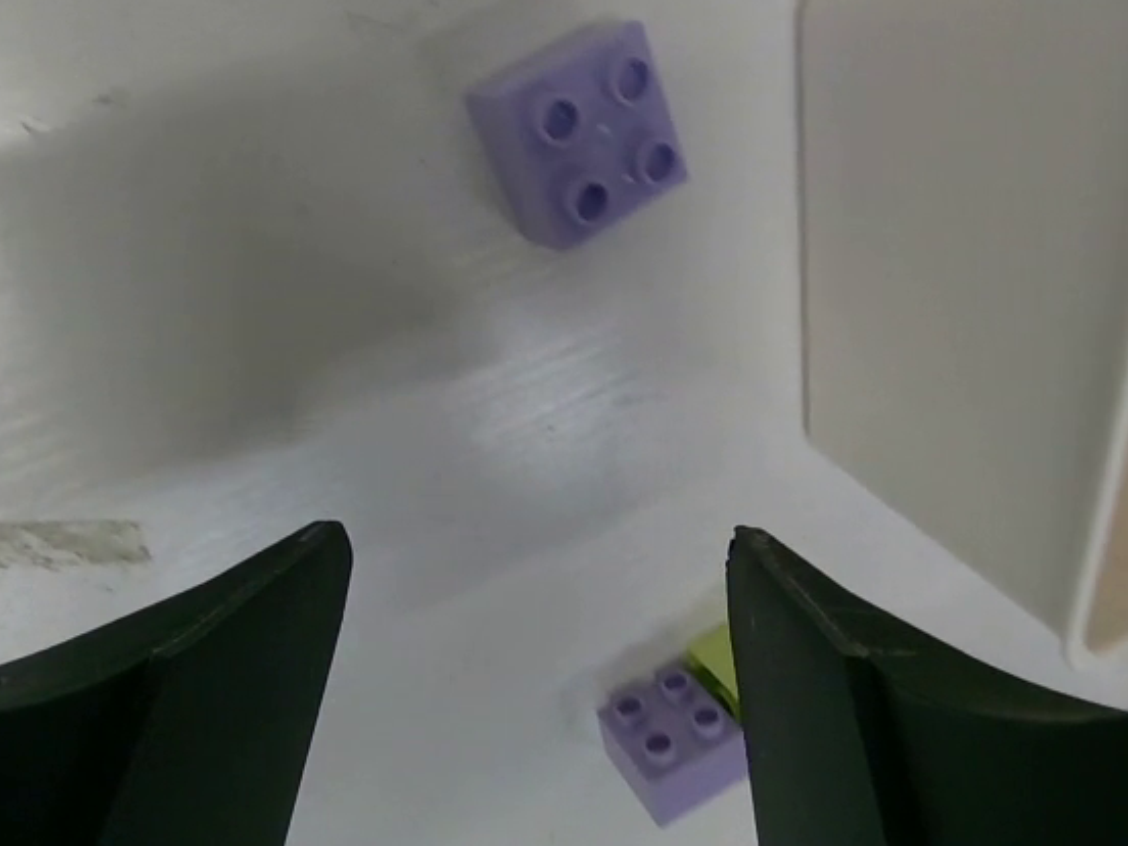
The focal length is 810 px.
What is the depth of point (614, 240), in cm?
18.1
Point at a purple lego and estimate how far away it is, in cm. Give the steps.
Position in the image: (577, 127)
Endpoints: (495, 173), (664, 100)
Apparent size = √((664 - 495)² + (173 - 100)²) = 184 px
Physical size ≈ 3.5 cm
Depth = focal length · physical size / apparent size = 810 · 3.5 / 184 = 15.4 cm
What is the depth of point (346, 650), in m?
0.193
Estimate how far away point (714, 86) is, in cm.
17.7
